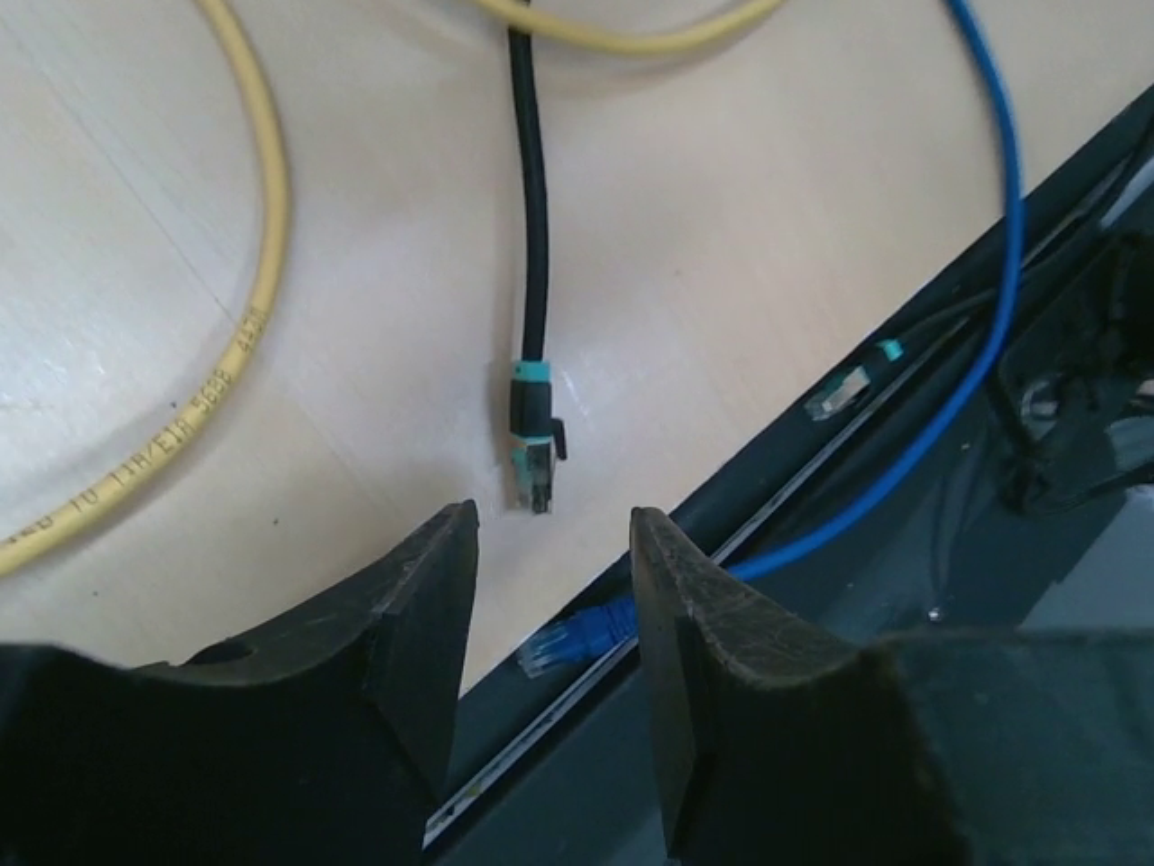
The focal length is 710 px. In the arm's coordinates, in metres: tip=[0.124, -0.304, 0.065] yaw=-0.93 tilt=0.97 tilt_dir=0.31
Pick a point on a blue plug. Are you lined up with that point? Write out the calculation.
Blue plug: pixel (574, 635)
Going straight down, the gripper lands at: (477, 501)
Gap right in the picture ≈ 0.033 m
Gap up in the picture ≈ -0.043 m
Picture right, in the arm's axes = (cos(yaw), sin(yaw)) = (cos(-0.93), sin(-0.93)) = (0.598, -0.802)
Picture up, in the arm's axes = (-sin(yaw), cos(yaw)) = (0.802, 0.598)
Move = gap right * picture right + gap up * picture up = 0.033 * (0.598, -0.802) + (-0.043) * (0.802, 0.598) = (-0.015, -0.052) m
Goal = tip + move = (0.124, -0.304) + (-0.015, -0.052) = (0.109, -0.356) m
Distance to move = sqrt((-0.015)^2 + (-0.052)^2) = 0.054 m
Lined up (within 0.02 m)? 0.054 >= 0.02, so no
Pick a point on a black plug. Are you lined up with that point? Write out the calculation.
Black plug: pixel (532, 442)
Going straight down, the gripper lands at: (477, 501)
Gap right in the picture ≈ 0.013 m
Gap up in the picture ≈ 0.016 m
Picture right, in the arm's axes = (cos(yaw), sin(yaw)) = (cos(-0.93), sin(-0.93)) = (0.598, -0.802)
Picture up, in the arm's axes = (-sin(yaw), cos(yaw)) = (0.802, 0.598)
Move = gap right * picture right + gap up * picture up = 0.013 * (0.598, -0.802) + 0.016 * (0.802, 0.598) = (0.021, -0.001) m
Goal = tip + move = (0.124, -0.304) + (0.021, -0.001) = (0.145, -0.305) m
Distance to move = sqrt(0.021^2 + (-0.001)^2) = 0.021 m
Lined up (within 0.02 m)? 0.021 >= 0.02, so no
